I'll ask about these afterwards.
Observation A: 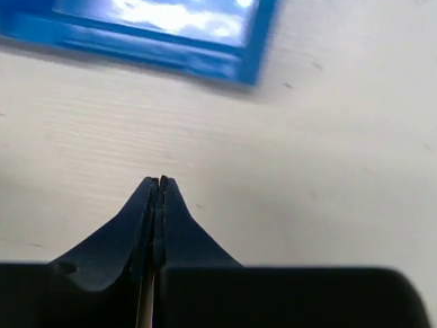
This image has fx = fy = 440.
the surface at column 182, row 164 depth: 11.7 inches
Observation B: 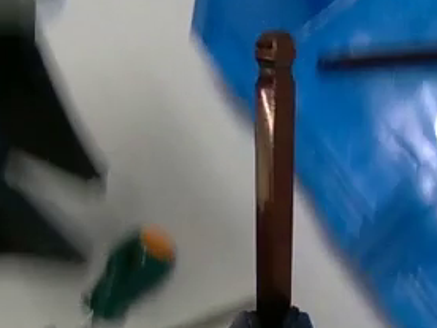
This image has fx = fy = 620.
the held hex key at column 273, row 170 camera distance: 5.0 inches
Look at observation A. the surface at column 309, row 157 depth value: 11.5 inches
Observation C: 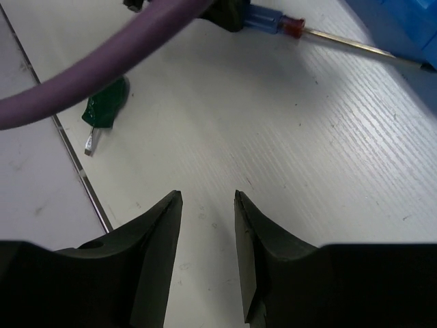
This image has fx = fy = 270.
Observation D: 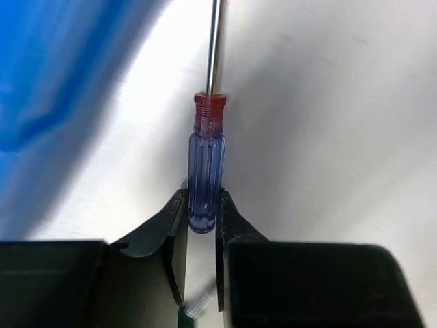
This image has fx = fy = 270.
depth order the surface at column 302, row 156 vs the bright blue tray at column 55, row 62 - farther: The surface at column 302, row 156
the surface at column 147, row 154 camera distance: 5.5 inches
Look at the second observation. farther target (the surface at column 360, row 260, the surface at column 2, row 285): The surface at column 2, row 285
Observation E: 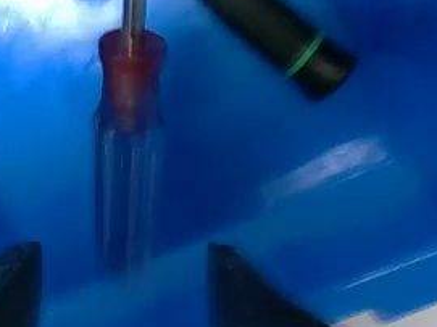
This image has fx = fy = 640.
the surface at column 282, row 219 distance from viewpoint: 7.9 inches
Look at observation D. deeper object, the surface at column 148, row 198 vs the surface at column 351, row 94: The surface at column 148, row 198
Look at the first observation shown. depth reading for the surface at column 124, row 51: 9.4 inches
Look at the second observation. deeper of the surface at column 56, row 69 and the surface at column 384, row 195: The surface at column 56, row 69
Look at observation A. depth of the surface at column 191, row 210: 11.9 inches
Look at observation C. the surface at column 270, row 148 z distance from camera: 8.8 inches
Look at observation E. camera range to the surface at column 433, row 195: 7.3 inches
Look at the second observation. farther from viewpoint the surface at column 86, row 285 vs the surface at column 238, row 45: The surface at column 86, row 285
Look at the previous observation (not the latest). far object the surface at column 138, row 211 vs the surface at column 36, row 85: The surface at column 138, row 211
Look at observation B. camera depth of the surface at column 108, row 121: 16.0 inches
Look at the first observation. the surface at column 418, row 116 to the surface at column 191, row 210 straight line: 6.1 inches
